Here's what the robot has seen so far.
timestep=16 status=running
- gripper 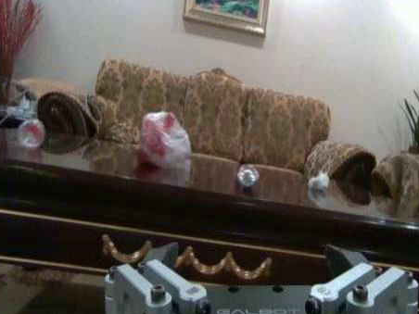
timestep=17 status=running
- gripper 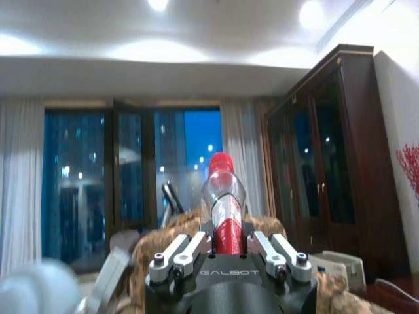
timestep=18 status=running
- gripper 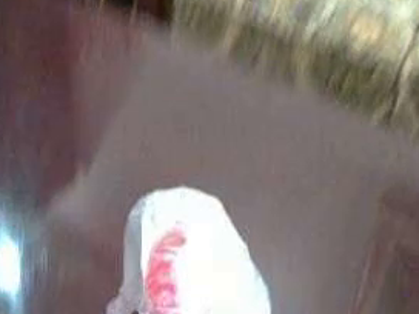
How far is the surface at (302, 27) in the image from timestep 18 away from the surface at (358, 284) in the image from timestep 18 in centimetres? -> 66.9 cm
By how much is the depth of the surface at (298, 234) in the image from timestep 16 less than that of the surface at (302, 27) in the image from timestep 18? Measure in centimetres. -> 25.3 cm
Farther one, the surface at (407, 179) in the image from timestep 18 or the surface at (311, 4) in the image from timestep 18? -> the surface at (311, 4) in the image from timestep 18
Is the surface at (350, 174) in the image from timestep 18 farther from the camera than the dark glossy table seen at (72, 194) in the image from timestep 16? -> no
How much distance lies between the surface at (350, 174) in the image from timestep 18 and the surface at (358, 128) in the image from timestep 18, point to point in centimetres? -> 8.2 cm
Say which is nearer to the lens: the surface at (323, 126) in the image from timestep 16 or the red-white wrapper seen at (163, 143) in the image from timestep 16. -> the red-white wrapper seen at (163, 143) in the image from timestep 16
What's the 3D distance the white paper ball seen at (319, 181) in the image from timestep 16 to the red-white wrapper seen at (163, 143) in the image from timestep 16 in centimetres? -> 58.0 cm
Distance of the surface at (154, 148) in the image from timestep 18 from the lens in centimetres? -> 59.6 cm
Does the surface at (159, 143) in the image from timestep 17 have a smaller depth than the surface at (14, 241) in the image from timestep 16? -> no
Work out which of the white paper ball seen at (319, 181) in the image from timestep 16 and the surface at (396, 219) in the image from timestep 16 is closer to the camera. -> the surface at (396, 219) in the image from timestep 16
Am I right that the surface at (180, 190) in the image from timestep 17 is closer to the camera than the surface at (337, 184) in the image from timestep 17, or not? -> no
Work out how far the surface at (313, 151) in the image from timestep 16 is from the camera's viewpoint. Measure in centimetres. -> 250.0 cm
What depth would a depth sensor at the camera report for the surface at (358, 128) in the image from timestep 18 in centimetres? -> 66.8 cm
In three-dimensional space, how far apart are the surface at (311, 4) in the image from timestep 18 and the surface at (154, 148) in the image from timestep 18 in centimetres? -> 62.1 cm
